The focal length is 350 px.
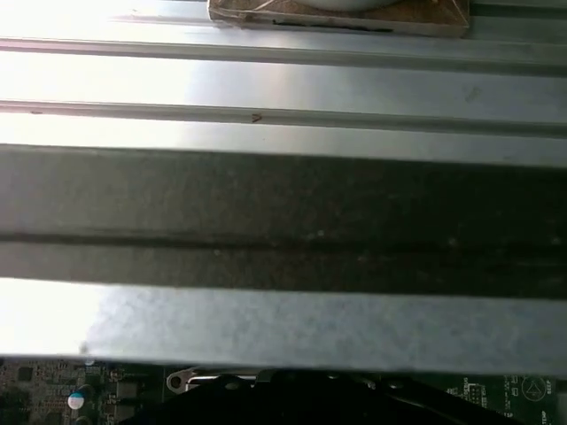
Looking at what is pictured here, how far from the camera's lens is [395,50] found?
0.218 metres

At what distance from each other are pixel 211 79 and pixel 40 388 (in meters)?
0.190

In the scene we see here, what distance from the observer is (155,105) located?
211mm

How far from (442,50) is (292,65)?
0.095m

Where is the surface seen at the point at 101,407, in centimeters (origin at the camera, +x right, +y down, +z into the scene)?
(-8.8, 9.4, 17.0)

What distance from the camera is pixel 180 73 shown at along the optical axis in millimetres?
214

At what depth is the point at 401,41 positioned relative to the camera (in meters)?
0.218

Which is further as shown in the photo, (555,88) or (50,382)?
(555,88)

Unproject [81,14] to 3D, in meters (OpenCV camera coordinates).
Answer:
(-0.126, -0.127, 0.218)

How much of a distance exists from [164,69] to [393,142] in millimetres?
147

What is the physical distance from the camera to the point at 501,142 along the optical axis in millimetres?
213

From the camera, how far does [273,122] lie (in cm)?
21.4

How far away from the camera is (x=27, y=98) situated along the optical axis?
21.0 cm

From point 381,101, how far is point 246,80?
83mm

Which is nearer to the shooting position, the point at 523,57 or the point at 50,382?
the point at 50,382

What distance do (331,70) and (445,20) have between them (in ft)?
0.244

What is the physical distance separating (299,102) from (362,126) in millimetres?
41

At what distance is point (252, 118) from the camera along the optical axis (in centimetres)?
21.4

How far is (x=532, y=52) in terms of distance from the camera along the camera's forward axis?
0.219m

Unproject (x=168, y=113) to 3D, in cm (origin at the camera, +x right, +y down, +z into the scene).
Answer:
(-6.9, -6.3, 21.4)
